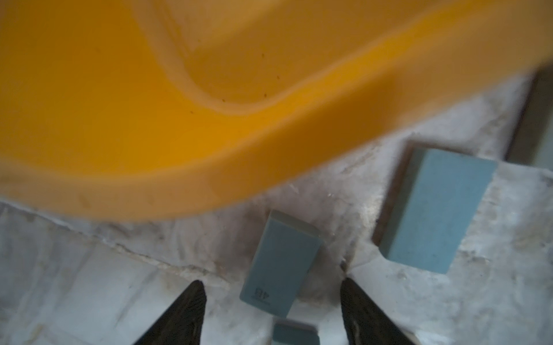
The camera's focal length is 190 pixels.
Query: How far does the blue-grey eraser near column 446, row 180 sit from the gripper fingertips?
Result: Around 84 mm.
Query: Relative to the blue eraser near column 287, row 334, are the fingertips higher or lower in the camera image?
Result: Higher.
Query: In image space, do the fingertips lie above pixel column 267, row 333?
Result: Yes.
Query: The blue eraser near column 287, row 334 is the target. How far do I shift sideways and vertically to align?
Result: Right: 7 mm, down: 24 mm.
